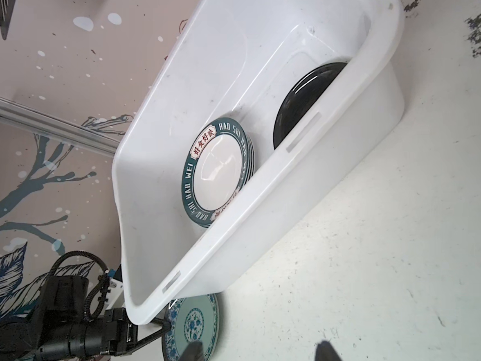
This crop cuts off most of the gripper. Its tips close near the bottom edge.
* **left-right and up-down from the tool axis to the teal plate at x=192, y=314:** Left 11 centimeters / down 30 centimeters
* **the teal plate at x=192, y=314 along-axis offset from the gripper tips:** 29 centimeters
